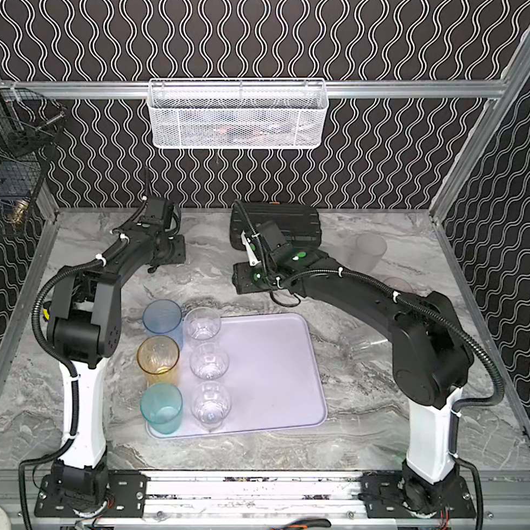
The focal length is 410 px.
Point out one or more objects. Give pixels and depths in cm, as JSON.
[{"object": "teal plastic cup", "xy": [162, 406], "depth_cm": 85.3}, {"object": "white wire basket", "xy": [191, 113], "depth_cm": 129.8}, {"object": "lilac plastic tray", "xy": [274, 381], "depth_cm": 89.6}]
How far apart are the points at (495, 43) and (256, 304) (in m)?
0.792
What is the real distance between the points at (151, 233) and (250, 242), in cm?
18.5
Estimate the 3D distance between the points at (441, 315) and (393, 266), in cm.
60.6
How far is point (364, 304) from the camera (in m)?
0.571
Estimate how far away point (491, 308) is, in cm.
102.1
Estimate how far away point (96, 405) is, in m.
0.642
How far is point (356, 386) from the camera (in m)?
0.891
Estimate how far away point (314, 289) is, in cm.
65.1
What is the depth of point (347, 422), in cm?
84.8
